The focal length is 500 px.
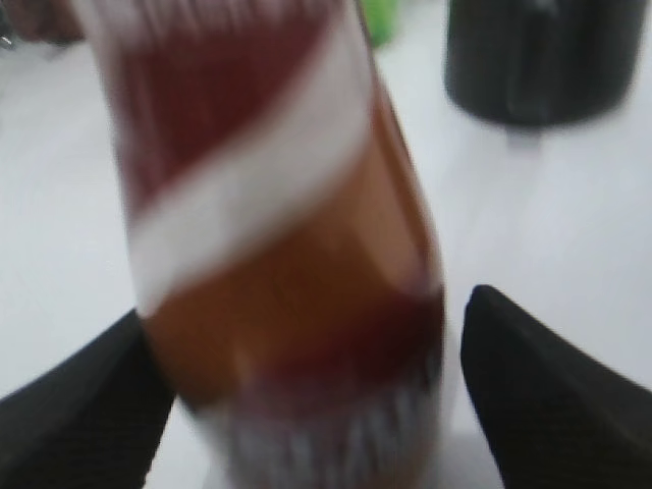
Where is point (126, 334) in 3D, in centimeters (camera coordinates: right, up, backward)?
(-3.9, -2.1, -9.7)

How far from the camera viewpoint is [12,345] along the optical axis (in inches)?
7.65

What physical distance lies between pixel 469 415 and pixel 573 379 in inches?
1.08

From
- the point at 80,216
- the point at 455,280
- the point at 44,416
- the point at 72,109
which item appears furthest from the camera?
the point at 72,109

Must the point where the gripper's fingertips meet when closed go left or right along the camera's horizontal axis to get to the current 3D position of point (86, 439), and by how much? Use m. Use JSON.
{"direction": "left", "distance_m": 0.032}

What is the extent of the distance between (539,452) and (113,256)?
0.203m

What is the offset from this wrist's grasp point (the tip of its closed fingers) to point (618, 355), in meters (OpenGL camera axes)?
(0.088, -0.013, -0.029)

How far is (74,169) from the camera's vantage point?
298 mm

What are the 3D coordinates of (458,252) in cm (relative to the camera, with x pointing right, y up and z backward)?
(4.9, -1.0, -18.9)

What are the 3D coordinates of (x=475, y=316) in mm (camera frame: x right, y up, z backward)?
(30, -18, -103)

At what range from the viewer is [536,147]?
0.232 metres

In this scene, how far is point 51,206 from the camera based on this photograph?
27.0 cm

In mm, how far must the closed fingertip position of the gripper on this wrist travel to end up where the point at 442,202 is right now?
109

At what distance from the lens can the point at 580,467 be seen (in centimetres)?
5.7

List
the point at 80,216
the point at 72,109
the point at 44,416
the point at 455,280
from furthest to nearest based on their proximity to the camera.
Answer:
the point at 72,109, the point at 80,216, the point at 455,280, the point at 44,416

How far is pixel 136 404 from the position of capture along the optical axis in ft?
0.276

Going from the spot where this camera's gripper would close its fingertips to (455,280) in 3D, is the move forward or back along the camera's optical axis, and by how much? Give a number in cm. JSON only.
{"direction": "forward", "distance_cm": 5.7}

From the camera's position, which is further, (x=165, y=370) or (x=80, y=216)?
(x=80, y=216)

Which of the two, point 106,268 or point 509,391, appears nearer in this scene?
point 509,391

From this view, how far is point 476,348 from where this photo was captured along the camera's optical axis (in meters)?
0.096

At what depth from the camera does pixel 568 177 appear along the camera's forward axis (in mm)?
215

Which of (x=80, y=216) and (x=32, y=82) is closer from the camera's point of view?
(x=80, y=216)

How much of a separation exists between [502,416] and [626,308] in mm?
102

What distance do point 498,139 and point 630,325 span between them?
4.40 inches

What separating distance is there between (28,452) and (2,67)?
476mm

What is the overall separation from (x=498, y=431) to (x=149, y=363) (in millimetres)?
64

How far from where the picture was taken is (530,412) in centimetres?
7.1
